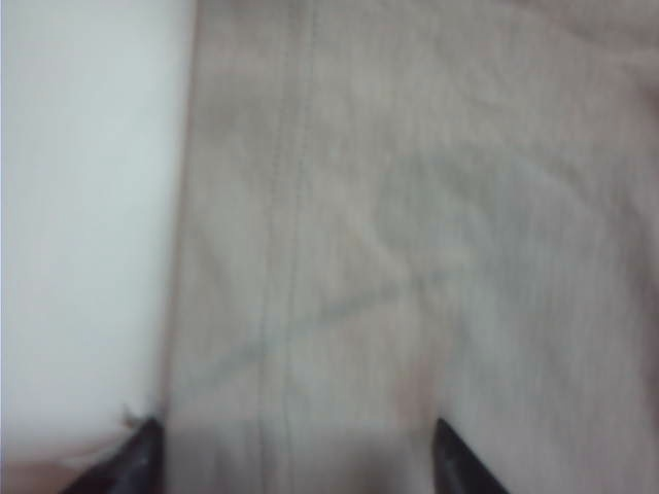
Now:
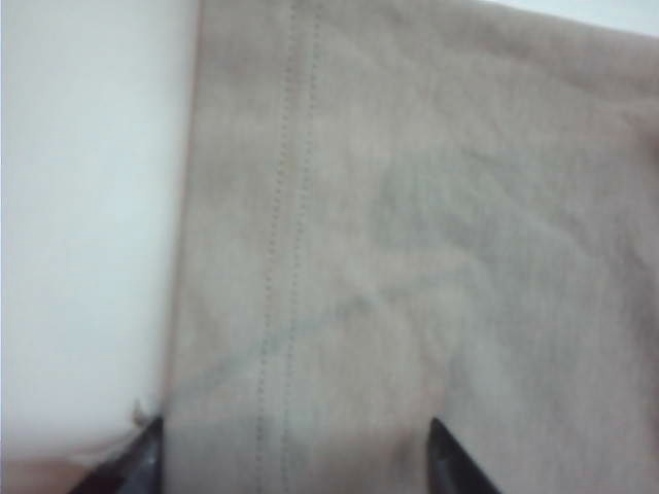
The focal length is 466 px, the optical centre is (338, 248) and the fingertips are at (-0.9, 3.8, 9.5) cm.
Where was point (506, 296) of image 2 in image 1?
[504, 248]
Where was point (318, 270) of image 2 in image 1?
[320, 215]
